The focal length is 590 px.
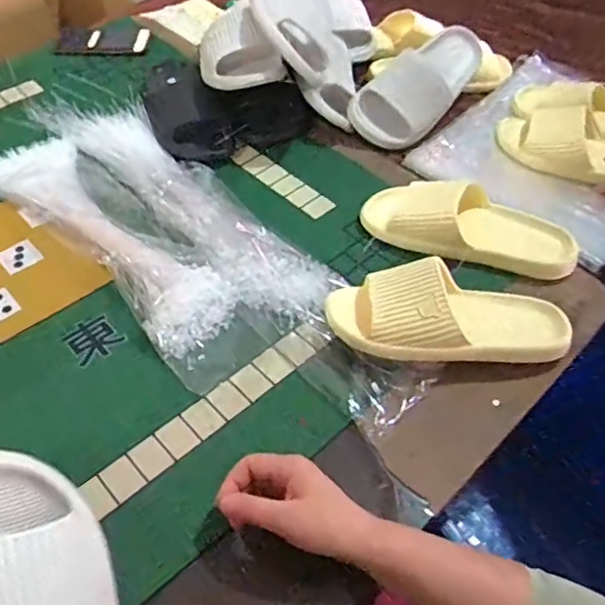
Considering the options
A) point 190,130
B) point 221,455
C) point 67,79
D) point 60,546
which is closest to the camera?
point 60,546

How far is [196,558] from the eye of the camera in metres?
0.504

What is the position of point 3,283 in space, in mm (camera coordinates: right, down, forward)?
(-355, -23, 705)

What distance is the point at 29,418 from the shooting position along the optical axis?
0.594 metres

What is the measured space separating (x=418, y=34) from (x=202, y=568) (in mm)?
914

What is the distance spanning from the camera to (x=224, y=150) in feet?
2.852

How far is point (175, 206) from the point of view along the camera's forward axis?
29.26 inches

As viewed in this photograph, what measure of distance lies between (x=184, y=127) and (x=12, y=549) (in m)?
0.630

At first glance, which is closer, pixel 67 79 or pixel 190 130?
pixel 190 130

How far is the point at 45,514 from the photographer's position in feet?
1.241

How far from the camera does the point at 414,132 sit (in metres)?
0.883

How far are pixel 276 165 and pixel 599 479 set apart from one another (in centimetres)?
55.5

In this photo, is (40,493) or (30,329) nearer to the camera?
(40,493)

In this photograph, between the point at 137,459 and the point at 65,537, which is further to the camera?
the point at 137,459

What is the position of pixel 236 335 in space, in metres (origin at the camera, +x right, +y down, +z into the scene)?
(-0.072, 0.036, 0.653)

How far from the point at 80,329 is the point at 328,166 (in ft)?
1.291

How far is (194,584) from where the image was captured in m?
0.494

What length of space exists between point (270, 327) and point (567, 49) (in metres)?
0.999

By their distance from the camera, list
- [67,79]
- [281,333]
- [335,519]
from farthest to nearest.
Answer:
[67,79]
[281,333]
[335,519]

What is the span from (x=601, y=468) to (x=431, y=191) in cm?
35.6

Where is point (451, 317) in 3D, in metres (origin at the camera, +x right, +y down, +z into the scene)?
(0.147, 0.015, 0.585)

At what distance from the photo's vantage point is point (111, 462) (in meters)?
0.565

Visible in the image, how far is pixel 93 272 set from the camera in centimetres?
69.6
